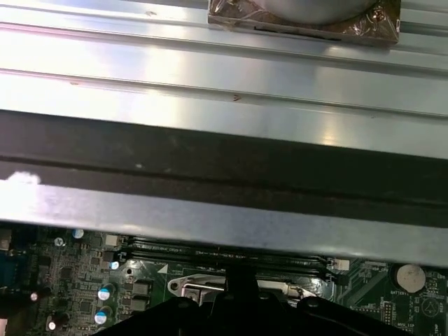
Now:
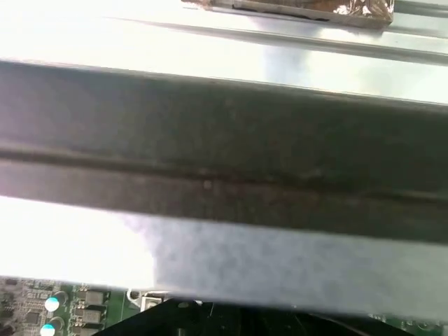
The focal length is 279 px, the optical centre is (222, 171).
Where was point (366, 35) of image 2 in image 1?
[375, 53]
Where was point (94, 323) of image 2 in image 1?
[139, 311]
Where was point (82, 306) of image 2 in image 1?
[128, 297]
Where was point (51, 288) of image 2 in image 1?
[100, 281]
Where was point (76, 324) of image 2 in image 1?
[123, 312]
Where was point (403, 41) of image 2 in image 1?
[408, 58]
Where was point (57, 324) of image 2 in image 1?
[107, 312]
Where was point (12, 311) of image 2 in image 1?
[67, 300]
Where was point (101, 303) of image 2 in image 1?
[146, 294]
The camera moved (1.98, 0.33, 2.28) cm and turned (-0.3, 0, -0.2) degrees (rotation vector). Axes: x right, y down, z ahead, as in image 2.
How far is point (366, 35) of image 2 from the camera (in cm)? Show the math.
Same point in image 1: (375, 53)
Lens distortion: small
Corrected for the turn = (375, 53) rotated by (0.3, 0, 0.2) degrees = (376, 52)
Parallax in y = 52 - 35 = 17 px
Pixels from centre = 52 - 171 = -119 px
Depth = (focal length × move down - pixels from centre × move ahead) / parallax = (279 × 0.33 - (-119) × 2.28) / 17 = (92.07 - (-271.32)) / 17 = 363.39 / 17 = 21.4 cm
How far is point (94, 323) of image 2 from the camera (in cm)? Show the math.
Same point in image 1: (139, 311)
Lens distortion: small
Corrected for the turn = (139, 311) rotated by (0.3, 0, 0.2) degrees = (139, 309)
Parallax in x = 139 - 94 = 45 px
Pixels from centre = 139 - 222 = -83 px
Depth = (focal length × move right - pixels from centre × move ahead) / parallax = (279 × 1.98 - (-83) × 2.28) / 45 = (552.42 - (-189.24)) / 45 = 741.66 / 45 = 16.5 cm
